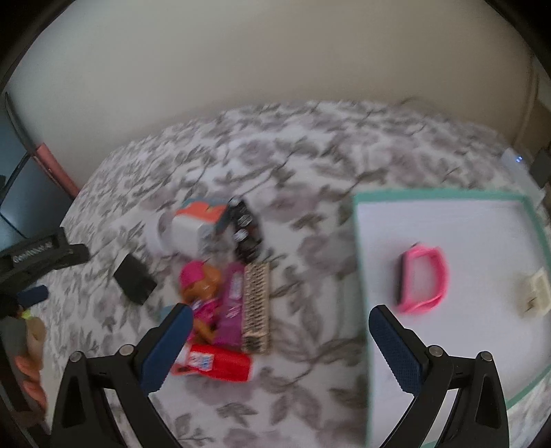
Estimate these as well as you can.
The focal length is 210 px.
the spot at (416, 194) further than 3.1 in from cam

yes

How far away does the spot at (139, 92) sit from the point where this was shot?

around 16.2 in

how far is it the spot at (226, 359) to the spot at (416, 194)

around 9.0 in

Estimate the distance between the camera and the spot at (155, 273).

around 9.0 in

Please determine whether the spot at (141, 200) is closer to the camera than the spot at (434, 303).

no

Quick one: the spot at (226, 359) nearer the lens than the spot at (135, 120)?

yes

